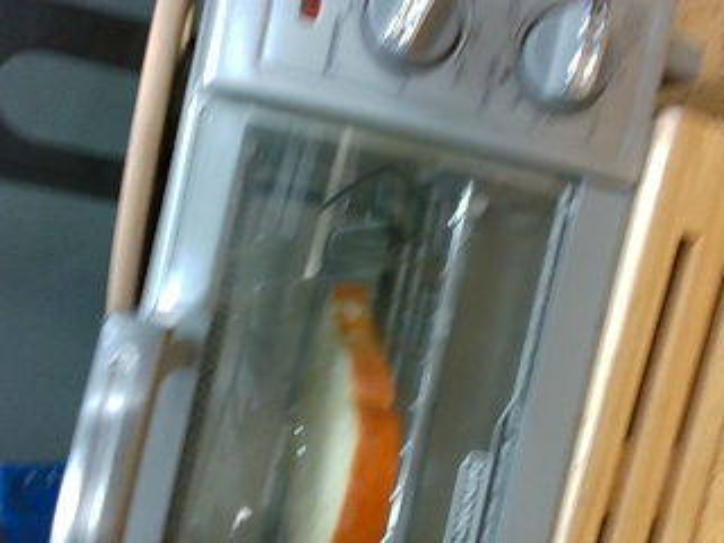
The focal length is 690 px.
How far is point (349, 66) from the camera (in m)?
0.26
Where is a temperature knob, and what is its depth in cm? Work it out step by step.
Location: (564, 75)
Edge pixels: (522, 52), (605, 56)
Span in the image = √((605 − 522)² + (56 − 52)²) = 83 px
Physical span ≈ 3.1 cm
Depth = focal length × physical span ÷ span in the image = 690 × 3.1 ÷ 83 = 25.8 cm
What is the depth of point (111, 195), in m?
0.45
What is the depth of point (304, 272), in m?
0.29
